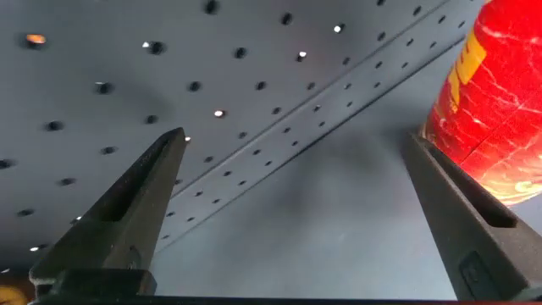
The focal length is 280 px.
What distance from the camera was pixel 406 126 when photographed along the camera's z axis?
0.671 ft

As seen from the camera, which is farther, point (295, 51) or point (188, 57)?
point (295, 51)

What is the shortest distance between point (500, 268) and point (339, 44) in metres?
0.119

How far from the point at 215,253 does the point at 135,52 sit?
16.2 cm

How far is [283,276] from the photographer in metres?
0.194

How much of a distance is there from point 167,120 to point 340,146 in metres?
0.133

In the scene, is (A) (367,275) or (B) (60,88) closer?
(B) (60,88)

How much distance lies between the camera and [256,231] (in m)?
0.211

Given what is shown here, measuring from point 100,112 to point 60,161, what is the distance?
30mm

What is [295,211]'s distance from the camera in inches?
8.15

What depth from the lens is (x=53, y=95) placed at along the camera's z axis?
93 millimetres

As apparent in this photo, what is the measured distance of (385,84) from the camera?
8.22 inches

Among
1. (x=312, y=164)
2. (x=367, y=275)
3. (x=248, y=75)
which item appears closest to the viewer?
(x=248, y=75)

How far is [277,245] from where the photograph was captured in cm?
20.2

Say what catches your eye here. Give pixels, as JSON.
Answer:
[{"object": "red can", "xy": [496, 101]}]

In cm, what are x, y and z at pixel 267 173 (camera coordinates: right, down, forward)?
(-0.3, 1.4, 22.0)

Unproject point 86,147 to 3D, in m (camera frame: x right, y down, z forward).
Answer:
(-0.079, -0.003, 0.117)

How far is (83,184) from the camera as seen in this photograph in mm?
132
